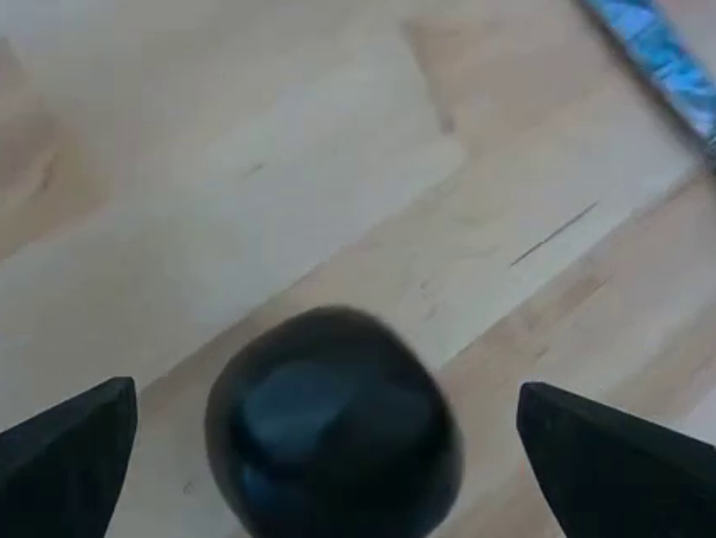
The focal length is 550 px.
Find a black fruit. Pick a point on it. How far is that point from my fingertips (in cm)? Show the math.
Where the fingertips would meet: at (330, 403), depth ~ 11.0 cm
Black fruit: at (333, 439), depth ~ 10.3 cm
Ahead = object depth - fingertip depth = 10.3 - 11.0 = -0.7 cm
Right of the fingertips ~ 0.0 cm
Down from the fingertips ~ 0.6 cm
Distance = sqrt(ahead**2 + right**2 + down**2) = sqrt((-0.7)**2 + 0.0**2 + 0.6**2) = 0.9 cm
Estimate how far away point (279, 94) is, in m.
0.142
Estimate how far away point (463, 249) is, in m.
0.161
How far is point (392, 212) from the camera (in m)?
0.154
